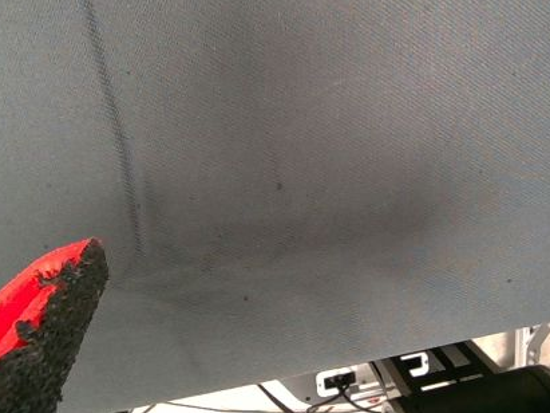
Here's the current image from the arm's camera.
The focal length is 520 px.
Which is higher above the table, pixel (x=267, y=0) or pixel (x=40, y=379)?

Pixel (x=40, y=379).

